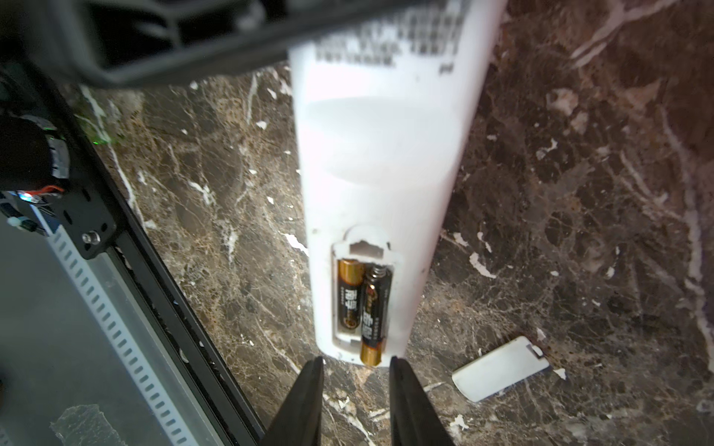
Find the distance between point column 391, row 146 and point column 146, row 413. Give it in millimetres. The segment joining point column 391, row 146 and point column 146, row 413 has a length of 398 millimetres.
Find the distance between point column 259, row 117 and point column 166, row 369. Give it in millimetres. The segment joining point column 259, row 117 and point column 166, row 369 has a length of 264 millimetres.
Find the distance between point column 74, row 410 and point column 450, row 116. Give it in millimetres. The segment joining point column 74, row 410 and point column 450, row 116 has a length of 527 millimetres.
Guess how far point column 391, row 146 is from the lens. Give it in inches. Point column 391, row 146 lies at roughly 2.6 inches from the camera.
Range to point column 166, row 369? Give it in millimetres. Point column 166, row 369 is at a depth of 267 millimetres.
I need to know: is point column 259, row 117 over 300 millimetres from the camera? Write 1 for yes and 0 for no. 0
